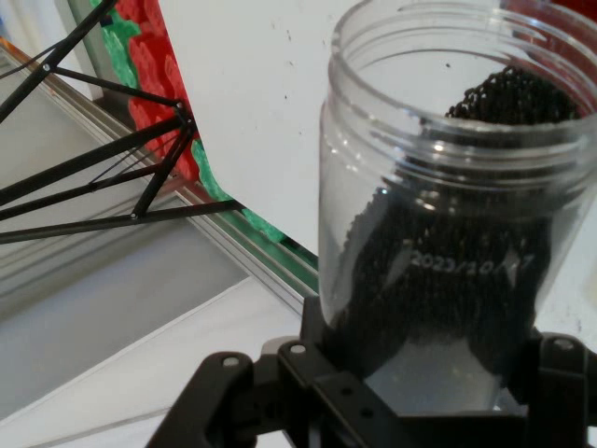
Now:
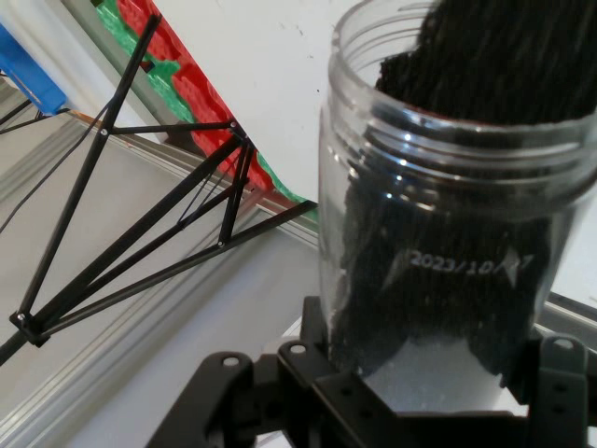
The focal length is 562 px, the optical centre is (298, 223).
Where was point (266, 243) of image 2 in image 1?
[173, 230]
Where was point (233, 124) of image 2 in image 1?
[180, 105]
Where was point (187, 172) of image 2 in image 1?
[111, 138]
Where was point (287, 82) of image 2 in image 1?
[256, 80]
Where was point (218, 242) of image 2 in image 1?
[131, 213]
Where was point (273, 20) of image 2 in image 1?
[265, 17]
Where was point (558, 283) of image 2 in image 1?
hidden
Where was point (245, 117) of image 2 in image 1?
[199, 100]
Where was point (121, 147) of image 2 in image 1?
[44, 94]
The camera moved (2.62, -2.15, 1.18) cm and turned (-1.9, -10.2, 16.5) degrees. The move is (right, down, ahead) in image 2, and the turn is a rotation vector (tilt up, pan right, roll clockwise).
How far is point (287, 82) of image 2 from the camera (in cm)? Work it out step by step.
In image 1: (256, 80)
Lens distortion: small
With the camera's turn undone = (256, 80) rotated by (1.9, 10.2, -16.5) degrees = (313, 64)
Shift in x = 313 − 287 = 26 px
Pixels from centre = 313 − 298 = 15 px
Depth = (focal length × move right − pixels from centre × move ahead) / shift = (562 × 2.62 − 15 × 1.18) / 26 = (1472.44 − 17.7) / 26 = 1454.74 / 26 = 56.0 cm
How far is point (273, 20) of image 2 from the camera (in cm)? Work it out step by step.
In image 1: (265, 17)
Lens distortion: small
With the camera's turn undone = (265, 17) rotated by (1.9, 10.2, -16.5) degrees = (304, 0)
Shift in x = 304 − 273 = 31 px
Pixels from centre = 304 − 298 = 6 px
Depth = (focal length × move right − pixels from centre × move ahead) / shift = (562 × 2.62 − 6 × 1.18) / 31 = (1472.44 − 7.08) / 31 = 1465.36 / 31 = 47.3 cm
